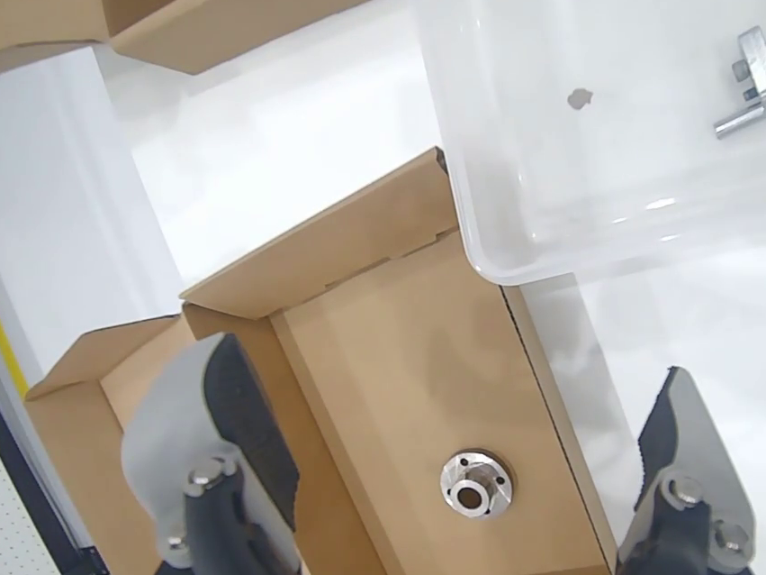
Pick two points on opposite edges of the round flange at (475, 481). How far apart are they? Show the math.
Physical size ≈ 4.8 cm
Edge pixels: (467, 450), (485, 517)
Size in the image = √((485 - 467)² + (517 - 450)²) = 69 px
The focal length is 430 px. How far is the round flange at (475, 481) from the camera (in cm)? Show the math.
Depth = focal length × physical size / size in the image = 430 × 4.8 / 69 = 29.9 cm
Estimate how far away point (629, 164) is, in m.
0.245
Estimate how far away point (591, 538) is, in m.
0.297
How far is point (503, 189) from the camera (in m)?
0.267
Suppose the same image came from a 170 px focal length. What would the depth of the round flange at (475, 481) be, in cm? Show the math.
Depth = focal length × physical size / size in the image = 170 × 4.8 / 69 = 11.8 cm
